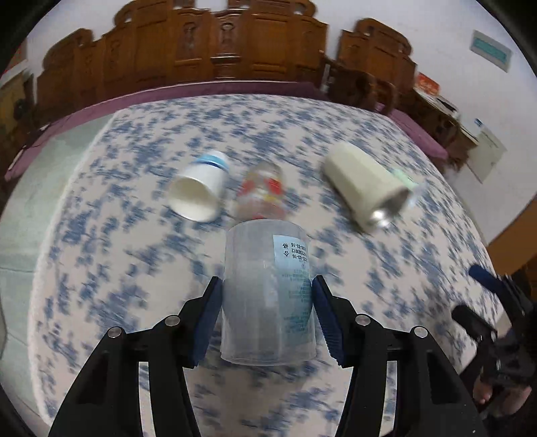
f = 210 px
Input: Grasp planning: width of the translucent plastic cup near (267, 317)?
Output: 4.9 cm
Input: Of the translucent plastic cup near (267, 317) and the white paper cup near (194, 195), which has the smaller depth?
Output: the translucent plastic cup
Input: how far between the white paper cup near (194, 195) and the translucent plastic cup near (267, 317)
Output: 18.6 cm
